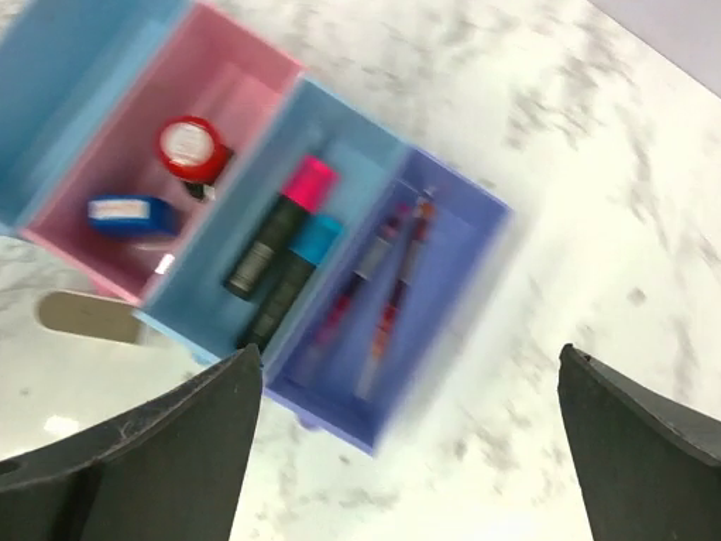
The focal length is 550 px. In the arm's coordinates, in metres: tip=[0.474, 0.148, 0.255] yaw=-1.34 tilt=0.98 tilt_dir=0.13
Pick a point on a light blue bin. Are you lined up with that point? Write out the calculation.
Light blue bin: pixel (65, 62)
Where the gripper would land if lowered straight down: (361, 354)
Gap right in the picture ≈ -0.192 m
Gap up in the picture ≈ 0.187 m
Picture right, in the arm's axes = (cos(yaw), sin(yaw)) = (cos(-1.34), sin(-1.34)) = (0.229, -0.973)
Picture up, in the arm's axes = (-sin(yaw), cos(yaw)) = (0.973, 0.229)
Move = gap right × picture right + gap up × picture up = -0.192 × (0.229, -0.973) + 0.187 × (0.973, 0.229) = (0.138, 0.230) m
Target = tip + move = (0.474, 0.148) + (0.138, 0.230) = (0.612, 0.378) m
Distance to move = √(0.138² + 0.230²) = 0.268 m
Lined up (within 0.02 m)? 0.268 ≥ 0.02, so no
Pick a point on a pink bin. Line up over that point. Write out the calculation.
Pink bin: pixel (215, 72)
Where the gripper would land if lowered straight down: (361, 354)
Gap right in the picture ≈ -0.102 m
Gap up in the picture ≈ 0.194 m
Picture right, in the arm's axes = (cos(yaw), sin(yaw)) = (cos(-1.34), sin(-1.34)) = (0.229, -0.973)
Picture up, in the arm's axes = (-sin(yaw), cos(yaw)) = (0.973, 0.229)
Move = gap right × picture right + gap up × picture up = -0.102 × (0.229, -0.973) + 0.194 × (0.973, 0.229) = (0.165, 0.144) m
Target = tip + move = (0.474, 0.148) + (0.165, 0.144) = (0.639, 0.292) m
Distance to move = √(0.165² + 0.144²) = 0.219 m
Lined up before moving (within 0.02 m)? 0.219 ≥ 0.02, so no
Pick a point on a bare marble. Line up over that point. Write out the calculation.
Bare marble: pixel (673, 243)
Where the gripper would land if lowered straight down: (361, 354)
Gap right in the picture ≈ 0.240 m
Gap up in the picture ≈ 0.082 m
Picture right, in the arm's axes = (cos(yaw), sin(yaw)) = (cos(-1.34), sin(-1.34)) = (0.229, -0.973)
Picture up, in the arm's axes = (-sin(yaw), cos(yaw)) = (0.973, 0.229)
Move = gap right × picture right + gap up × picture up = 0.240 × (0.229, -0.973) + 0.082 × (0.973, 0.229) = (0.135, -0.215) m
Target = tip + move = (0.474, 0.148) + (0.135, -0.215) = (0.609, -0.067) m
Distance to move = √(0.135² + (-0.215)²) = 0.254 m
Lined up before moving (within 0.02 m)? 0.254 ≥ 0.02, so no
